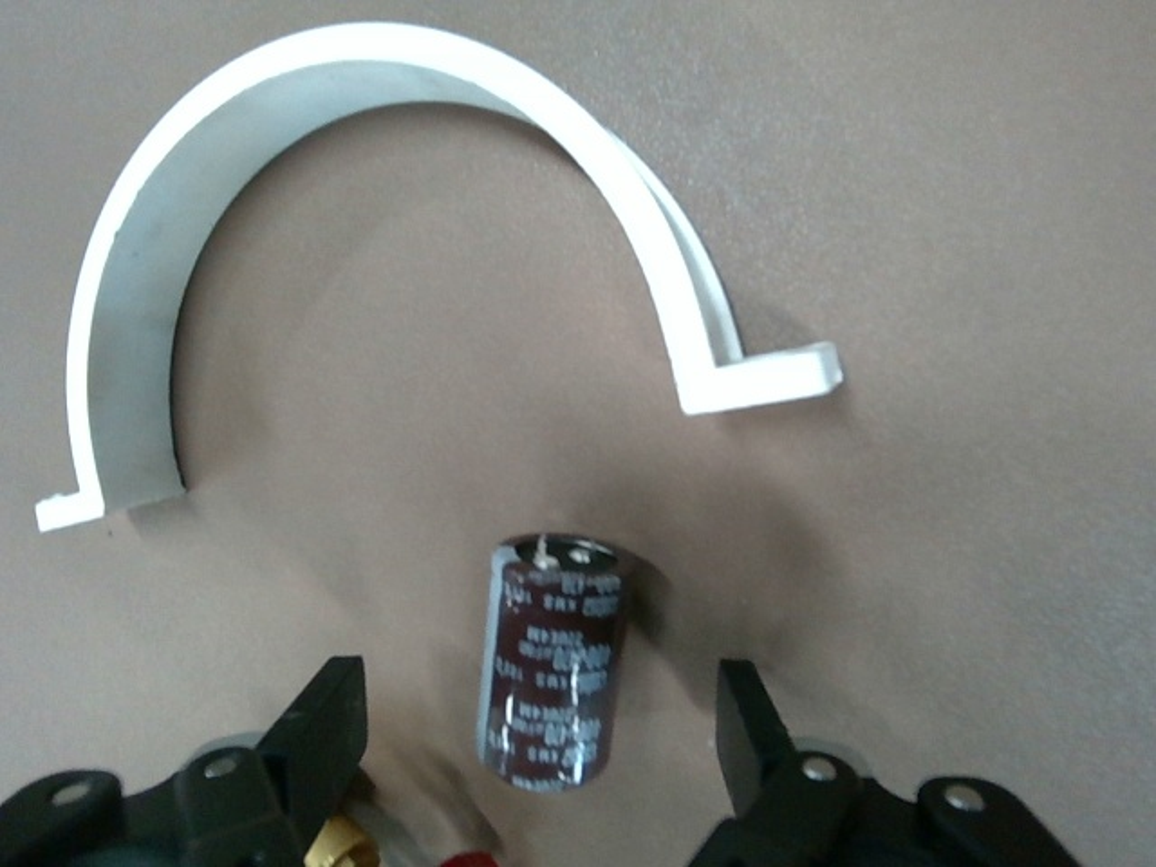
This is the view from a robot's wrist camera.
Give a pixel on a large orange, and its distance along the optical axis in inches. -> Not in view.
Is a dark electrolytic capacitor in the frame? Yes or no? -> Yes.
